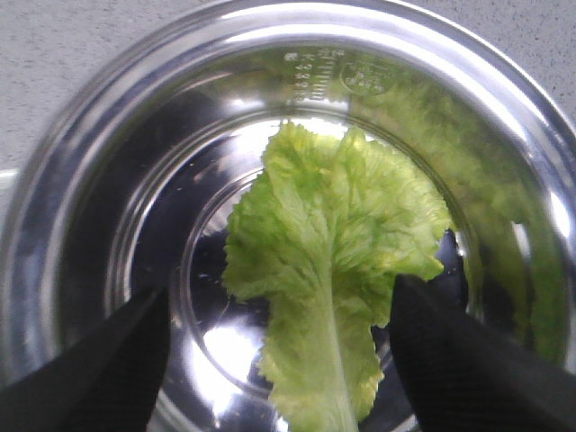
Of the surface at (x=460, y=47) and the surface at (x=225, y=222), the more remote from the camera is the surface at (x=225, y=222).
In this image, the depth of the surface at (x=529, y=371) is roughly 74 mm.
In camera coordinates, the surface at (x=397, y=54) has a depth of 205 mm.
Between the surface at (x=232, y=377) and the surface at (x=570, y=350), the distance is 159 mm.
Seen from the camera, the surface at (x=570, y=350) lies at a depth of 178 mm.
